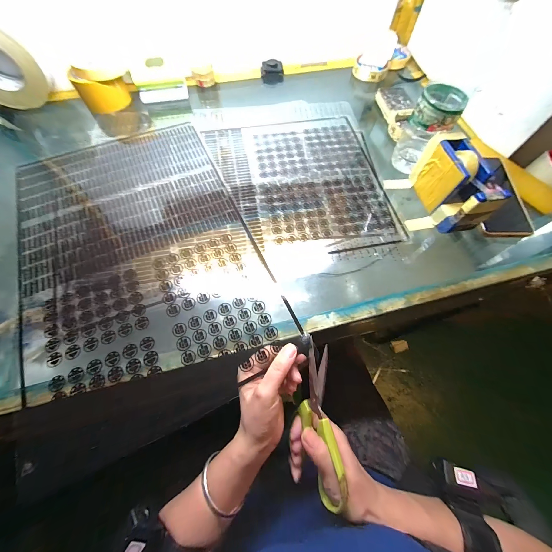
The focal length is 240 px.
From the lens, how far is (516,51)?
1.364 feet

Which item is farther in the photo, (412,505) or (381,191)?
(381,191)

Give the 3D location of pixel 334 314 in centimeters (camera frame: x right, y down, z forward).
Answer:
(7.9, 5.3, 31.9)

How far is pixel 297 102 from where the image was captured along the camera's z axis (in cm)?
51.7

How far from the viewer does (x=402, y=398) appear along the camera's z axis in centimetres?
103.0

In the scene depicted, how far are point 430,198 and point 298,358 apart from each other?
33.4cm

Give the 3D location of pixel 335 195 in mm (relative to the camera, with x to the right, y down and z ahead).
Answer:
(103, -138, 405)

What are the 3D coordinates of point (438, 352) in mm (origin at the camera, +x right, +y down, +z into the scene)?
(713, 334, 1033)

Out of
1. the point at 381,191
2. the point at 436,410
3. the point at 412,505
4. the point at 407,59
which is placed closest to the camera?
the point at 412,505

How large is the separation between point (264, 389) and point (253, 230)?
22.6cm

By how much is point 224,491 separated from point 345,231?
359 mm

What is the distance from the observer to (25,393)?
0.27m

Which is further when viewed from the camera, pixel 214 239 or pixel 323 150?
pixel 323 150

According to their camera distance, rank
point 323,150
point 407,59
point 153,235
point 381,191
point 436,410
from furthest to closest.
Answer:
point 436,410, point 407,59, point 323,150, point 381,191, point 153,235

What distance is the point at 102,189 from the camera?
0.40 meters

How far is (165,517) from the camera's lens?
0.25 meters

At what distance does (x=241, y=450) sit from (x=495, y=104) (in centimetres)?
72.5

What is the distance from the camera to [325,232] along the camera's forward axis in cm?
37.0

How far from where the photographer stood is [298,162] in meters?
0.44

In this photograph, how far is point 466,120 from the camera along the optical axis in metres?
0.52

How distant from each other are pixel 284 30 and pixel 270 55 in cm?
6.9

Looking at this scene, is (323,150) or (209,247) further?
(323,150)

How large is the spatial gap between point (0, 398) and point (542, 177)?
874 millimetres
